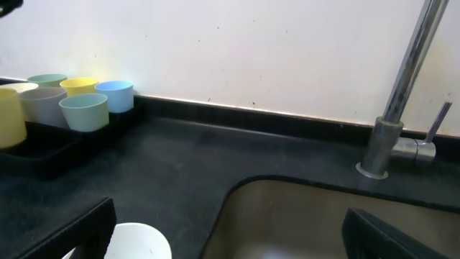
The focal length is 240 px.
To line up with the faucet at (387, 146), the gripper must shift right.
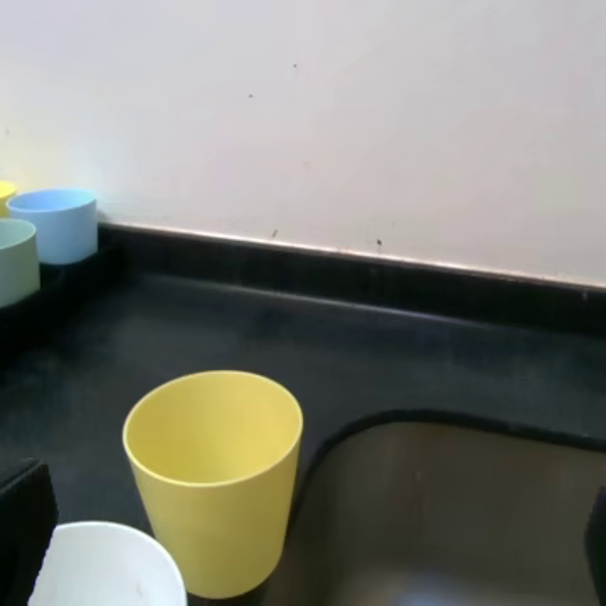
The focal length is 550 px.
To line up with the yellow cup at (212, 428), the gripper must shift left.
